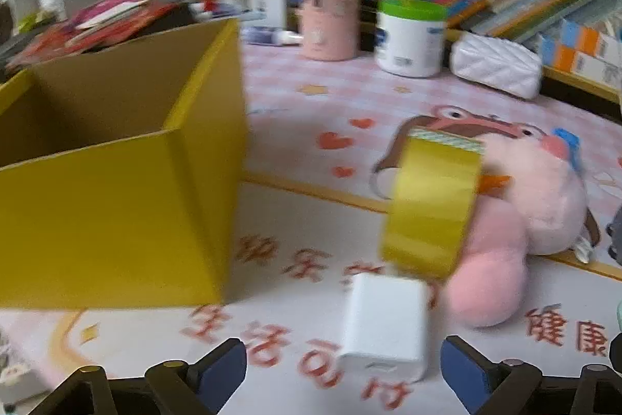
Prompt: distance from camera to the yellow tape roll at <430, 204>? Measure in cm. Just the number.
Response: 19.6

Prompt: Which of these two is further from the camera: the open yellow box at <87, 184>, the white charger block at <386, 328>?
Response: white charger block

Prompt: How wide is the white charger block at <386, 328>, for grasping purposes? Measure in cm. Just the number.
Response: 4.5

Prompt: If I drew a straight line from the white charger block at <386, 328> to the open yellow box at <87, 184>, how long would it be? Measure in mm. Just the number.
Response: 161

